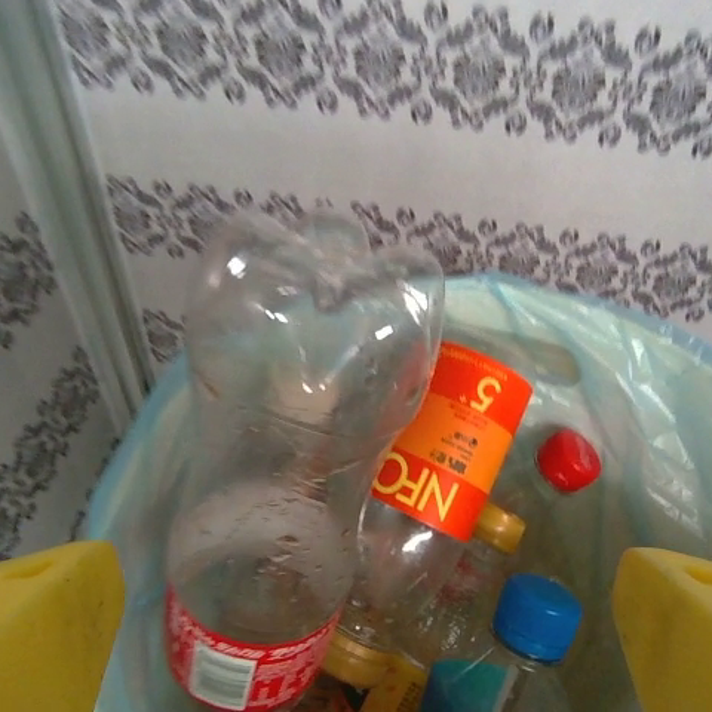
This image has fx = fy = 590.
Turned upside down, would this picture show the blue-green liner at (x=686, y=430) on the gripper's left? Yes
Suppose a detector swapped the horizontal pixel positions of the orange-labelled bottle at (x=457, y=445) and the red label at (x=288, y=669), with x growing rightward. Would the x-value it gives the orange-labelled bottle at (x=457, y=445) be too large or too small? Too small
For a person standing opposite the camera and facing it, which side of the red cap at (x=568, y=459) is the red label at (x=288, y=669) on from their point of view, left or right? Right
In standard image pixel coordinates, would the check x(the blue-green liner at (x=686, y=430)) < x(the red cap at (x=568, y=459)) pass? No
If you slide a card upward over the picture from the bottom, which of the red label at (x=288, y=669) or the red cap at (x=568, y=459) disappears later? The red cap
